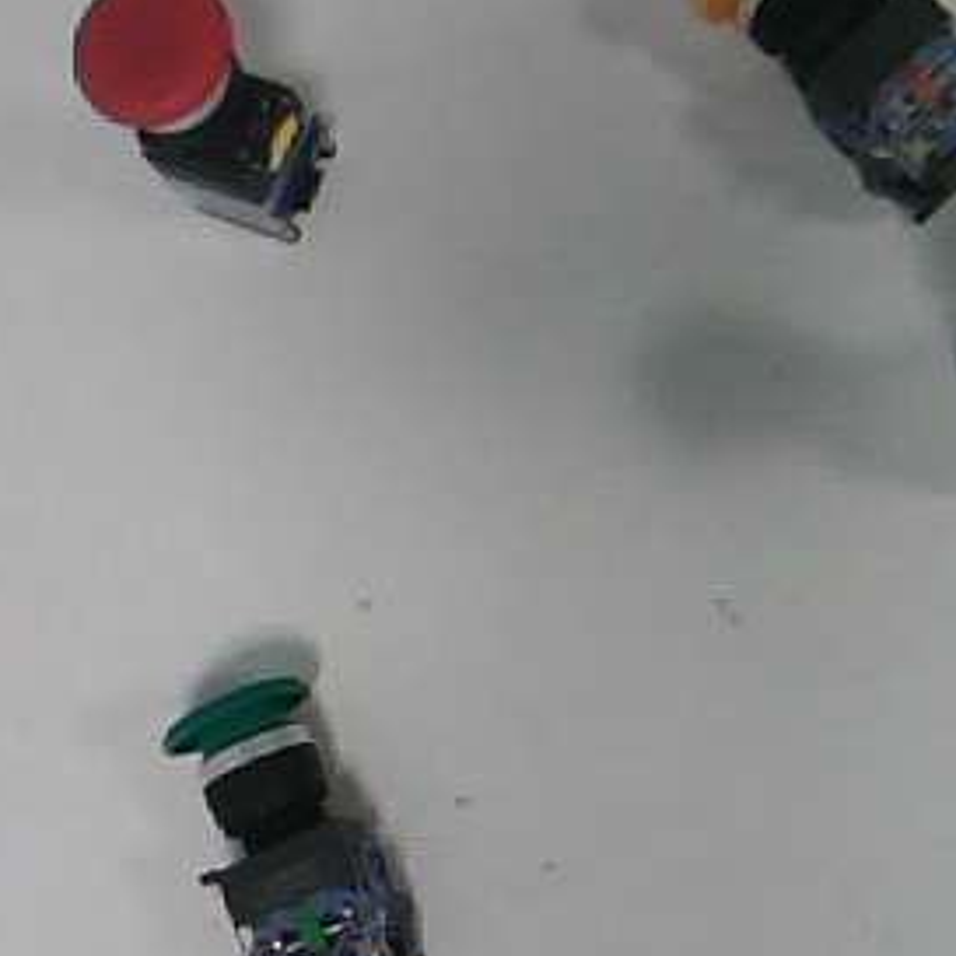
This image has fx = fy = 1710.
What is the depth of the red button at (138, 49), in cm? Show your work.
Physical span ≈ 3.8 cm
Edges: (75, 49), (232, 49)
Span in pixels = 232 - 75 = 157 px
Distance = focal length · physical span / span in pixels = 1710 · 3.8 / 157 = 41.4 cm
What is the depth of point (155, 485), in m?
0.459
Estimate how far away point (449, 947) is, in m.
0.418
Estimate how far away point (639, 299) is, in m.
0.435
